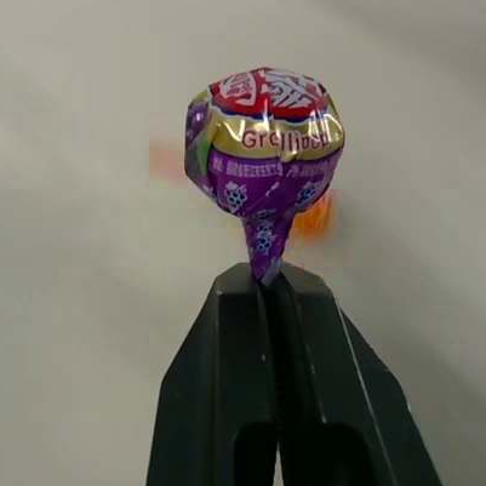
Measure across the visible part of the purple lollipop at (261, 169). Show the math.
Actual size ≈ 2.8 cm
Endpoints: (214, 201), (340, 117)
Apparent size = √((340 - 214)² + (201 - 117)²) = 151 px
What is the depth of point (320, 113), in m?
0.086
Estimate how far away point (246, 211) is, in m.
0.084
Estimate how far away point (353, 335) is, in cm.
7.3
